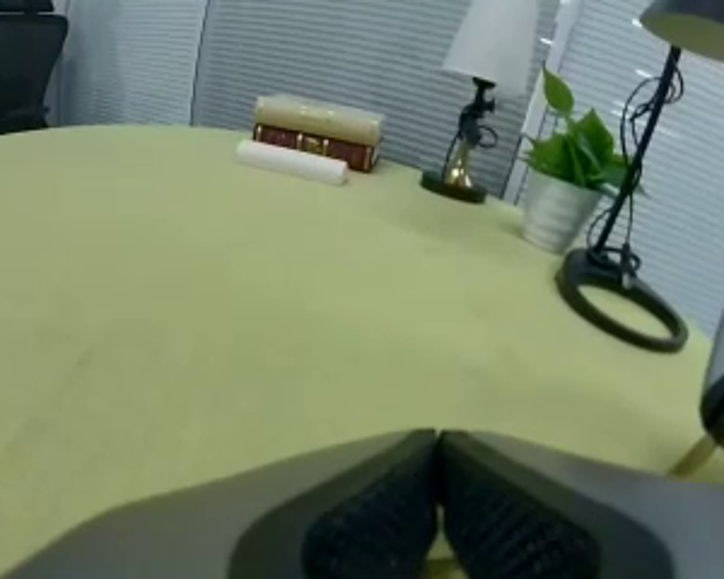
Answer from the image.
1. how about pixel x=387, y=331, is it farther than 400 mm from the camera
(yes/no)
No.
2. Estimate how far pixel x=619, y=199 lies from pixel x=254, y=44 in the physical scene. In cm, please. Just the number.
111.2
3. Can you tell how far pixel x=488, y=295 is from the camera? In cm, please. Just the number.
30.3
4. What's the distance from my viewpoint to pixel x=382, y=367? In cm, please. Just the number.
20.2
